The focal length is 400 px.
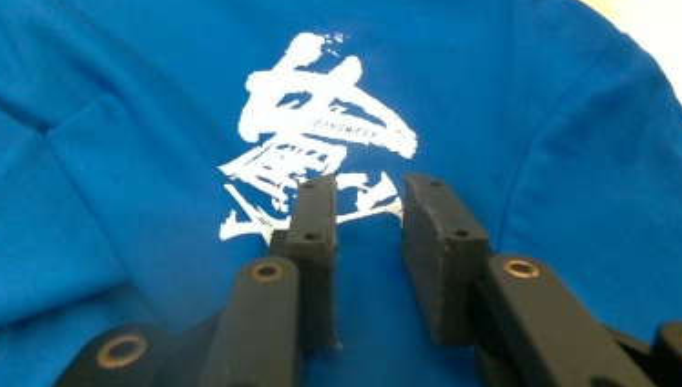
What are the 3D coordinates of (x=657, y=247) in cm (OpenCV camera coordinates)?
(8.3, 1.4, 10.5)

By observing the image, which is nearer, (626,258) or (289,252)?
(289,252)

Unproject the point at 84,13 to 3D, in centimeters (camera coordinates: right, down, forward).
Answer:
(-10.5, -7.4, 15.8)

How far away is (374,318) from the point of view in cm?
9.3

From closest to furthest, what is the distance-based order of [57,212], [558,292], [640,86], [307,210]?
[558,292] → [307,210] → [57,212] → [640,86]

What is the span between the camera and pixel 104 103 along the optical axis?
0.422 feet

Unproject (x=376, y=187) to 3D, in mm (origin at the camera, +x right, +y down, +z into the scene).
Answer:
(10, -2, 111)

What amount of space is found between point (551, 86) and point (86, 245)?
5.98 inches

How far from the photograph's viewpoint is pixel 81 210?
0.106m

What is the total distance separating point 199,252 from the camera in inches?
3.81

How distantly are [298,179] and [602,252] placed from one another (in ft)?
0.274

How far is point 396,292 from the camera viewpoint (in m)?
0.096

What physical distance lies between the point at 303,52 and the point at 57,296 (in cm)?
10.7

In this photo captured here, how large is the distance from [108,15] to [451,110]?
0.464 ft

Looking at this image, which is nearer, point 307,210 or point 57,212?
point 307,210

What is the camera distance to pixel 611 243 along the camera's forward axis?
10.7 cm

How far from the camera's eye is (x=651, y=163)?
11.9 centimetres

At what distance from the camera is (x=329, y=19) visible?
15.4cm

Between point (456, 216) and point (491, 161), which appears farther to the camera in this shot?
point (491, 161)

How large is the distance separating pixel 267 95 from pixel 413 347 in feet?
0.292

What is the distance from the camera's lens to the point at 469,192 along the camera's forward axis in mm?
114

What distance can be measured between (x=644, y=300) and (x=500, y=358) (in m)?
0.056

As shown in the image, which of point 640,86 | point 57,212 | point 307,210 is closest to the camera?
point 307,210
